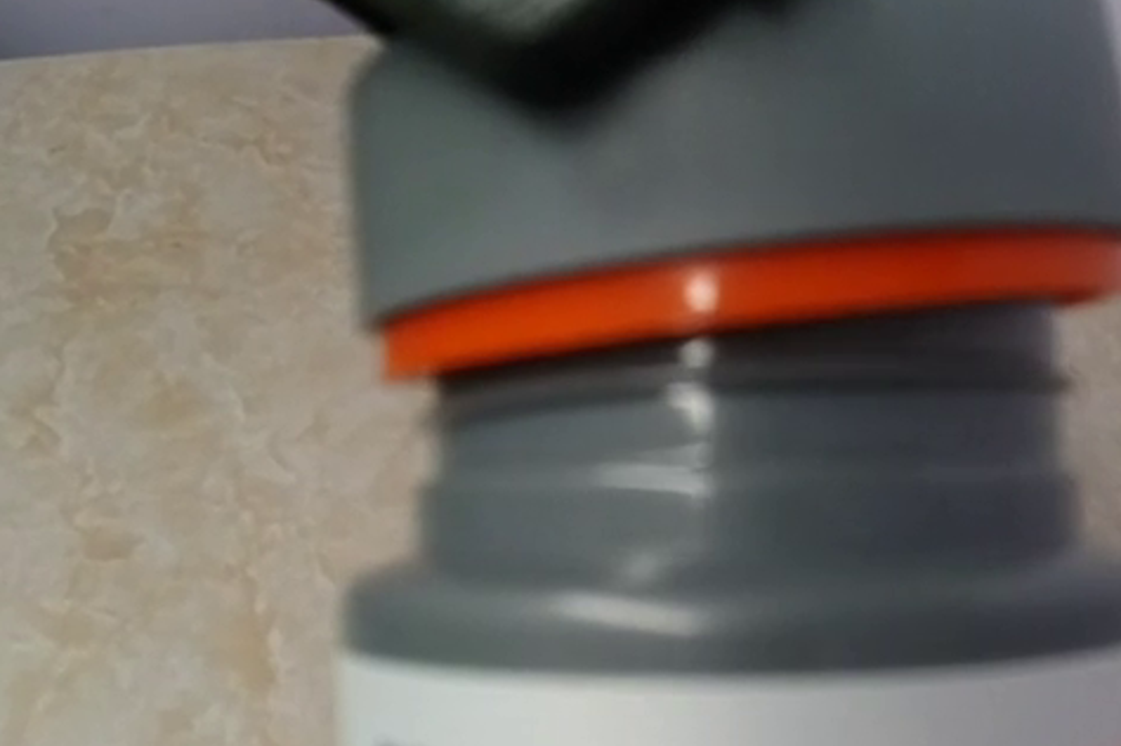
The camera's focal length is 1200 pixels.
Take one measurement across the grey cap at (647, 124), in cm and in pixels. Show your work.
Actual span ≈ 4.3 cm
Edges: (355, 158), (1114, 71)
Span in pixels = √((1114 − 355)² + (158 − 71)²) = 764 px
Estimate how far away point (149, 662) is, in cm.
34.9
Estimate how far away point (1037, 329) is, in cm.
6.4
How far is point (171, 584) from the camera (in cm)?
37.2
